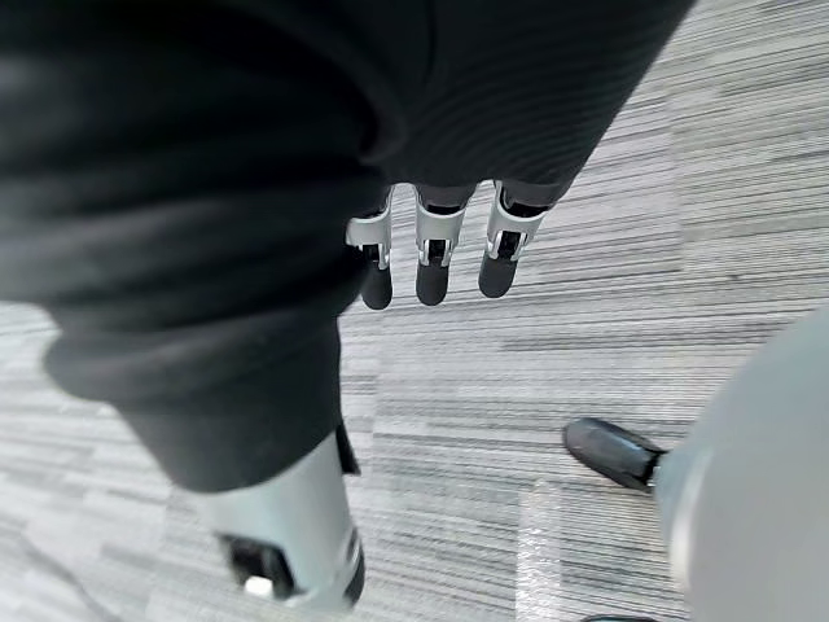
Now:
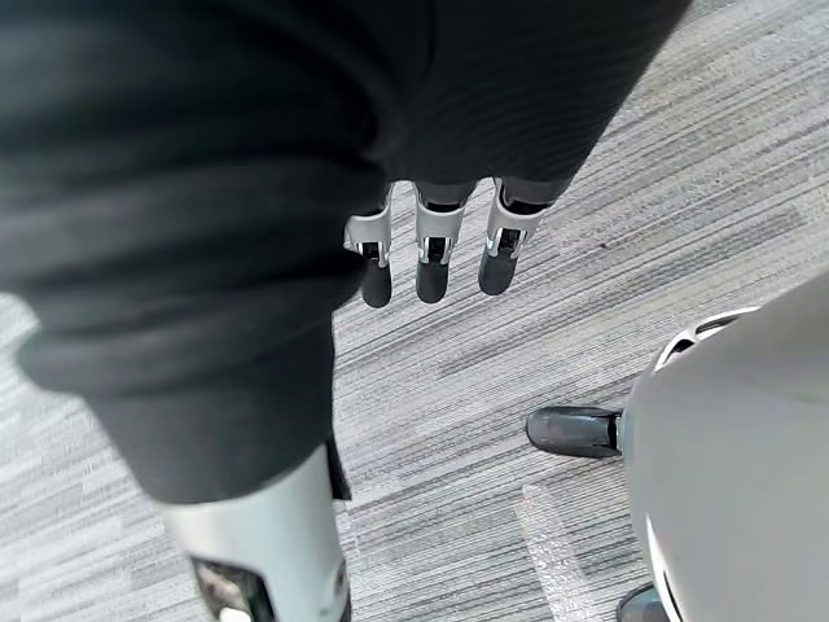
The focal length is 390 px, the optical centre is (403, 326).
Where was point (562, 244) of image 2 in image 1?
[689, 260]
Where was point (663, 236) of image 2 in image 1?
[807, 290]
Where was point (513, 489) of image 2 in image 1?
[527, 478]
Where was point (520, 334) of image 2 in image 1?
[600, 338]
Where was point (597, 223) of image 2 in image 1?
[738, 250]
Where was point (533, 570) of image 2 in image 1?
[514, 554]
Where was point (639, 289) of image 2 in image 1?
[752, 337]
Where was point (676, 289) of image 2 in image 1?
hidden
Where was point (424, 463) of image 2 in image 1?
[454, 421]
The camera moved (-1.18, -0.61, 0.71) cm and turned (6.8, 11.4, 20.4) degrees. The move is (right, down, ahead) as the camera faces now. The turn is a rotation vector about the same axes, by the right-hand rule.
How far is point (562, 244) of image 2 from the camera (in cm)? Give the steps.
Match in image 1: (689, 260)
Lens distortion: small
Without the rotation = (689, 260) rotated by (-6.8, -11.4, -20.4) degrees = (553, 240)
Disparity in x = 553 − 562 = -9 px, too small to triangulate
Depth by eye ≈ 59.2 cm
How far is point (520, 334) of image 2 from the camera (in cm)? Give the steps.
Match in image 1: (600, 338)
Lens distortion: small
Without the rotation = (600, 338) rotated by (-6.8, -11.4, -20.4) degrees = (512, 330)
Disparity in x = 512 − 520 = -8 px, too small to triangulate
Depth by eye ≈ 59.4 cm
